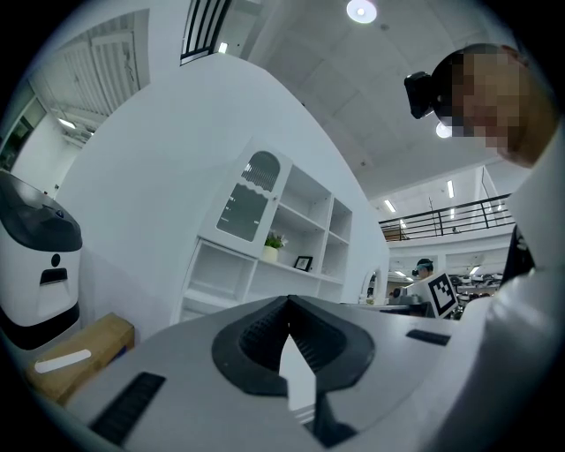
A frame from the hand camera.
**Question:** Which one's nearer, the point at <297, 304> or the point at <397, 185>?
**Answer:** The point at <297, 304>

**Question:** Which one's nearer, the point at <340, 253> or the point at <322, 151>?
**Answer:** The point at <340, 253>

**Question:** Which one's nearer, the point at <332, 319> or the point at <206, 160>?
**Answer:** The point at <332, 319>

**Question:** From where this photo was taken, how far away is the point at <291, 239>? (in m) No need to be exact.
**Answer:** 1.01 m

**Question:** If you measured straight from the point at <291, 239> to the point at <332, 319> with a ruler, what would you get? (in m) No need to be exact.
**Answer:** 0.94 m

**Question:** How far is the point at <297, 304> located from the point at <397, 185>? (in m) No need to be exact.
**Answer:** 5.99 m

